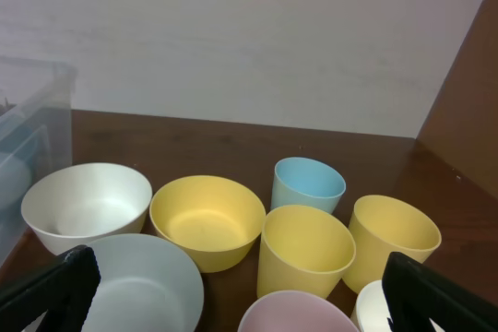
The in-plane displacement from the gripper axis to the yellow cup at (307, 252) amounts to 7 cm to the right and 12 cm down.
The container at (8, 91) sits 39 cm from the gripper's fingertips.
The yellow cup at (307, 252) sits 21 cm from the gripper's fingertips.
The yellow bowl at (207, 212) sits 27 cm from the gripper's fingertips.
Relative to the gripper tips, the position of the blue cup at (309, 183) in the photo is higher.
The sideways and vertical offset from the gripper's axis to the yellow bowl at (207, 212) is 4 cm to the left and 13 cm down.
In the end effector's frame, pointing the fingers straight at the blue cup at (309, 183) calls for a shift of 8 cm to the right and 10 cm down.
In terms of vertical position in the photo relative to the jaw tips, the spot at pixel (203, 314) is further down.
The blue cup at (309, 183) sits 27 cm from the gripper's fingertips.
